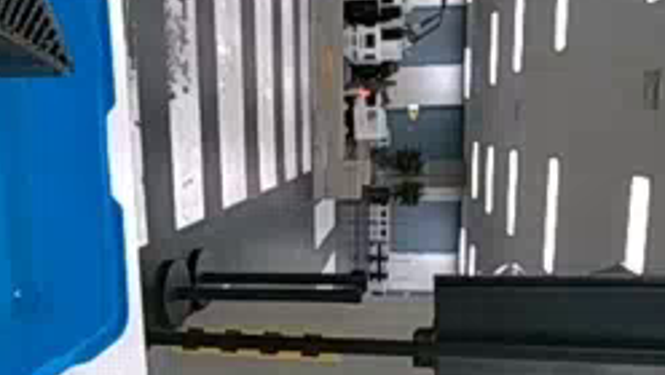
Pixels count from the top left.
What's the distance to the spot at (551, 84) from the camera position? 6.698 m
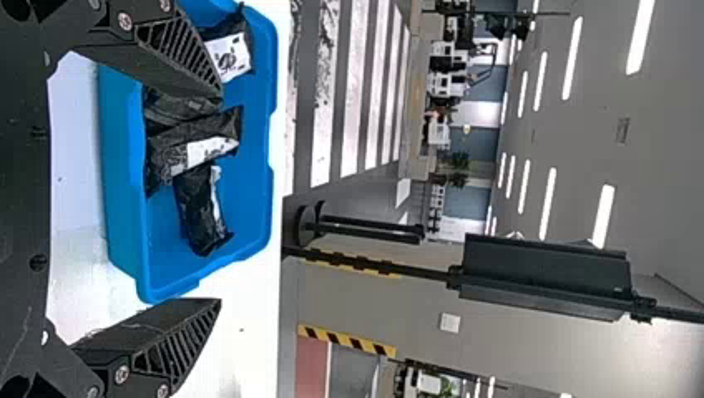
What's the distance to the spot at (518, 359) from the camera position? 2.398 m
